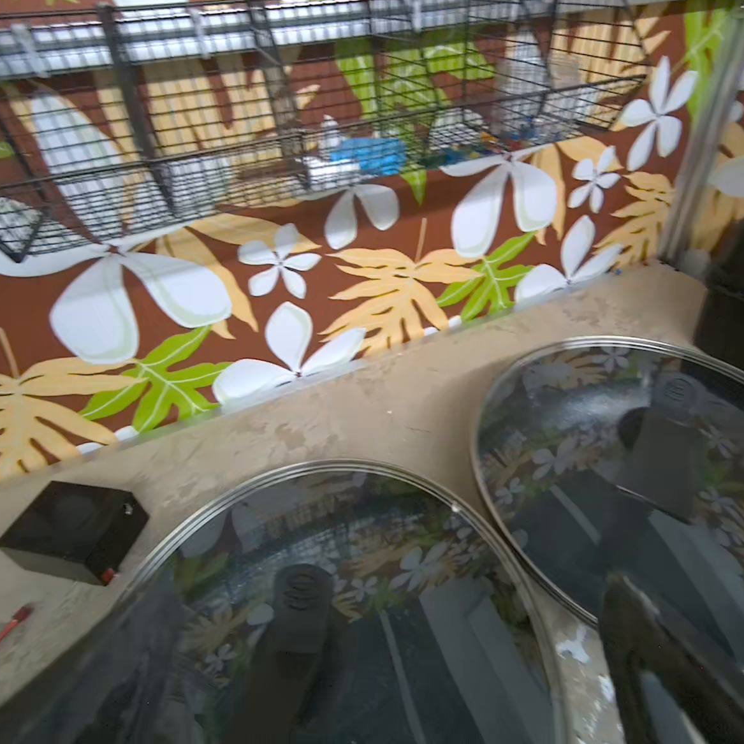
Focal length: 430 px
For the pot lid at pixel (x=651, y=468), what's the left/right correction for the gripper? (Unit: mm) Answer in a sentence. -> The off-center distance of the pot lid at pixel (x=651, y=468) from the gripper centerline is 153mm right.
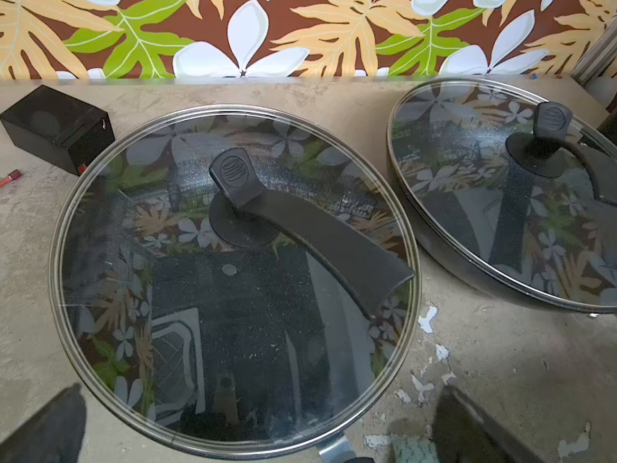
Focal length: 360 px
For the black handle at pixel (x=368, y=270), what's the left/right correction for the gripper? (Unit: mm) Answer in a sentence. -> The off-center distance of the black handle at pixel (x=368, y=270) from the gripper centerline is 58mm right.
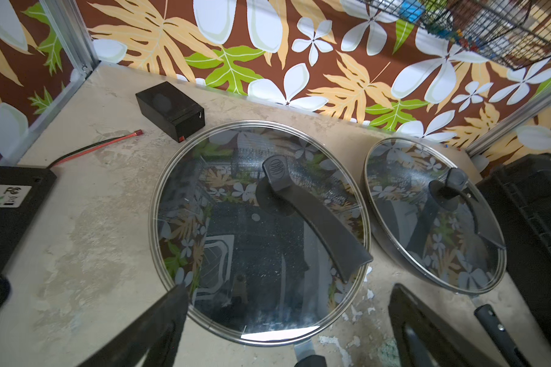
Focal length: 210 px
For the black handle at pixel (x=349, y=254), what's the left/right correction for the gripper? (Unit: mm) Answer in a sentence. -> The off-center distance of the black handle at pixel (x=349, y=254) from the gripper centerline is 54mm right.
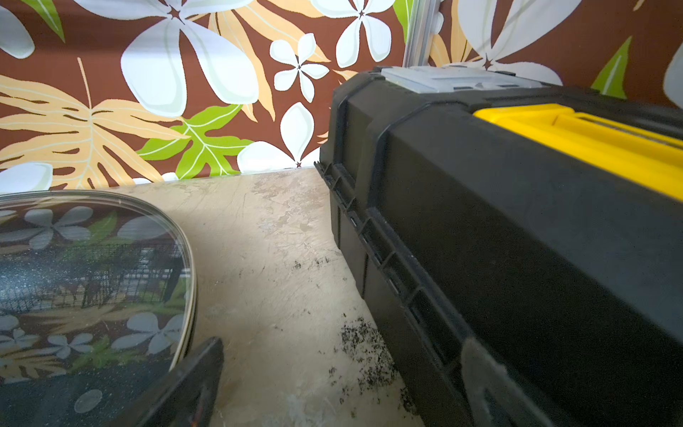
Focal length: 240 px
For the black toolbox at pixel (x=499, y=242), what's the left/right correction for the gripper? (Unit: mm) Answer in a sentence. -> The off-center distance of the black toolbox at pixel (x=499, y=242) from the gripper centerline is 58mm right.
